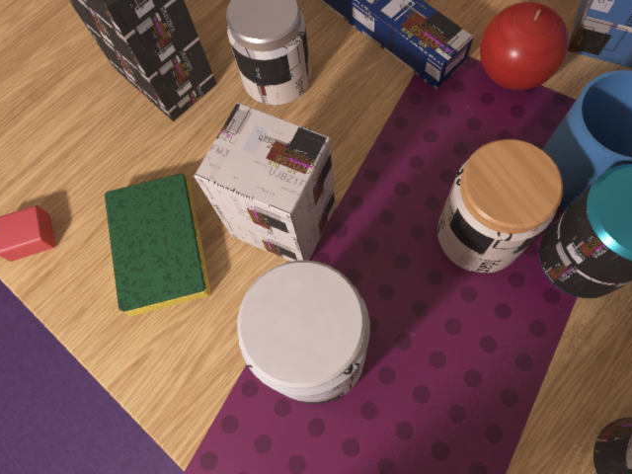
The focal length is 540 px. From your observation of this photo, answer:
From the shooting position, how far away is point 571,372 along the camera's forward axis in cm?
43.4

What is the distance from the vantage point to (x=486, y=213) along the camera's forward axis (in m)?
0.368

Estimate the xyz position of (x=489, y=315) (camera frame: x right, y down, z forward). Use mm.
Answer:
(147, 66, 453)

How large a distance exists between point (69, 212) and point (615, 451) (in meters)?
0.494

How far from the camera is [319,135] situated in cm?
37.9

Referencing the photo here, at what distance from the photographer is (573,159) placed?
421 millimetres

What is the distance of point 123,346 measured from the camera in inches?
18.30

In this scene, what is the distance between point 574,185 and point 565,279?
7.9 centimetres

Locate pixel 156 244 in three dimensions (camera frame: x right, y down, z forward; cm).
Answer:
(-13.7, 0.6, 46.8)

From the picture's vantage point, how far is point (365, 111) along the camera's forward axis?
0.528m

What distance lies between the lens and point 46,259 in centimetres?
49.6

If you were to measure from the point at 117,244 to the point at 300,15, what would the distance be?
0.830 ft

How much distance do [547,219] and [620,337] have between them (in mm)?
148

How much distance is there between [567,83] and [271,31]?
0.968 ft

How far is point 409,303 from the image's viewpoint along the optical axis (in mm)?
460

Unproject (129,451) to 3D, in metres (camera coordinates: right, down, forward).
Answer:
(-0.448, 0.517, 1.308)

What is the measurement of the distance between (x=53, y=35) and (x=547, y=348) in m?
0.581

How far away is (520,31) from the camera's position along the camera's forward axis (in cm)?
46.4
